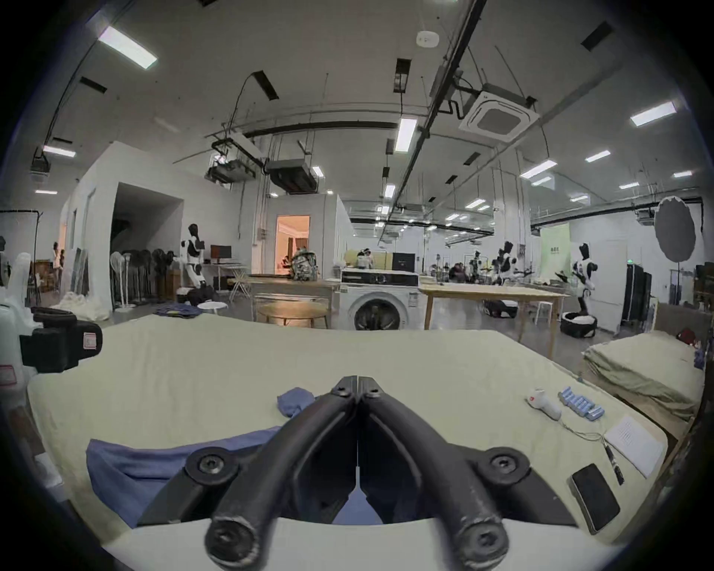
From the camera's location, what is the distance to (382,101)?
3248mm

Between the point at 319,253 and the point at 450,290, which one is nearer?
the point at 450,290

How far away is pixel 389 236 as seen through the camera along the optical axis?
8449mm

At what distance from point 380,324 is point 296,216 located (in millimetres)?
5927

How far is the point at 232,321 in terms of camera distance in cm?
102.3

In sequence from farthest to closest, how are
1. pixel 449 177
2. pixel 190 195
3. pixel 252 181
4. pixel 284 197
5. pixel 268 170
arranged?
pixel 449 177
pixel 284 197
pixel 252 181
pixel 268 170
pixel 190 195

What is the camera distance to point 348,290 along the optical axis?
155.6cm

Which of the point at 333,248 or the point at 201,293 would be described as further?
the point at 333,248

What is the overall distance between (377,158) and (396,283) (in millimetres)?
7723

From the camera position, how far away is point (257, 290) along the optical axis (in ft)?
5.680

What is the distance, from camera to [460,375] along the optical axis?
23.33 inches

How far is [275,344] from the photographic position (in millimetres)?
802

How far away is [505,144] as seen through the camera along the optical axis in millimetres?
4529

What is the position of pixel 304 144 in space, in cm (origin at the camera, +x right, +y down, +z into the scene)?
(-186.4, -500.7, 628.8)

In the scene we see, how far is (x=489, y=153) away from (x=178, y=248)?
390.23 inches

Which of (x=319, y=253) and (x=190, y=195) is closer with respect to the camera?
(x=190, y=195)

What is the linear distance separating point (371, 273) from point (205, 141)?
20.452 ft

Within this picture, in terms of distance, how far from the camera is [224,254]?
5.045 m

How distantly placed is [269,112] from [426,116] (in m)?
3.674

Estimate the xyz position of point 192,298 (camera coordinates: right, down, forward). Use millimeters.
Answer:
(-2874, 226, 2979)

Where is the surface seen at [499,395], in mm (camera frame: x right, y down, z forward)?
(400, 308, 452)

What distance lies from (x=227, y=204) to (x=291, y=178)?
7.191 ft

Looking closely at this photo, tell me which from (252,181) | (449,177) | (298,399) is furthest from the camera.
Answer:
(449,177)
